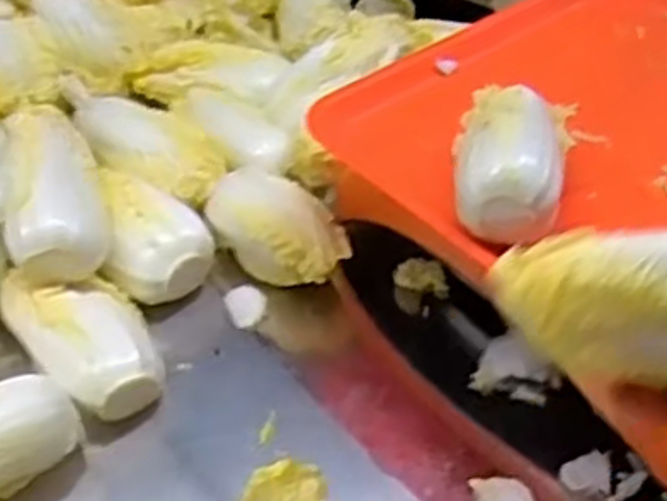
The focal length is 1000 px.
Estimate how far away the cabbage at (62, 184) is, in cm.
58.3
